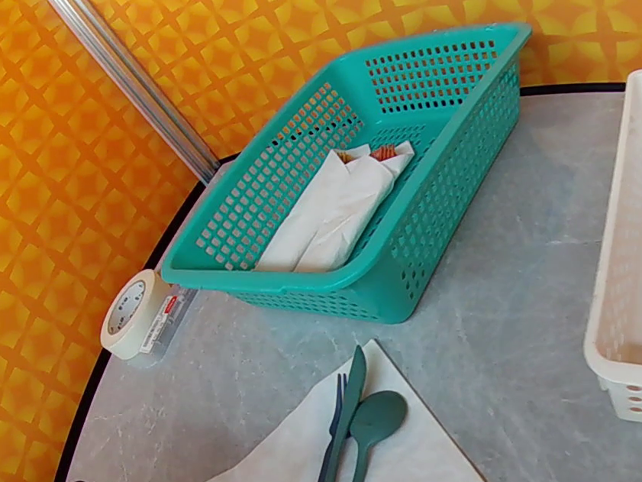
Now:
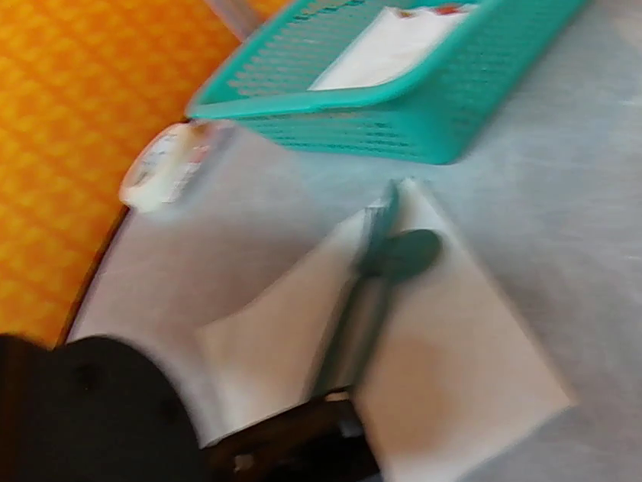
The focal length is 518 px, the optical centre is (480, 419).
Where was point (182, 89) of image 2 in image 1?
[145, 228]
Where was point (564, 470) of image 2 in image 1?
out of view
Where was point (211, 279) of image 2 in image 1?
[201, 434]
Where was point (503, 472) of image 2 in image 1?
out of view
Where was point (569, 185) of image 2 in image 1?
[511, 336]
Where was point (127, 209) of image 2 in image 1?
[108, 354]
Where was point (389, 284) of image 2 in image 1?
[365, 446]
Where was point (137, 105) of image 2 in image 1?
[105, 245]
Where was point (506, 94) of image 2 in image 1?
[448, 244]
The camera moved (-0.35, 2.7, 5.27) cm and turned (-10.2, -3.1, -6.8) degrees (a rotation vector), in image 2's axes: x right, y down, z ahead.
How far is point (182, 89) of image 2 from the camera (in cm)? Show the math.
Match in image 1: (145, 228)
Lens distortion: too large to triangulate
Estimated depth ~ 53.2 cm
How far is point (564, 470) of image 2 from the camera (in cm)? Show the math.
Match in image 1: out of view, so can't triangulate
Estimated depth ~ 24.3 cm
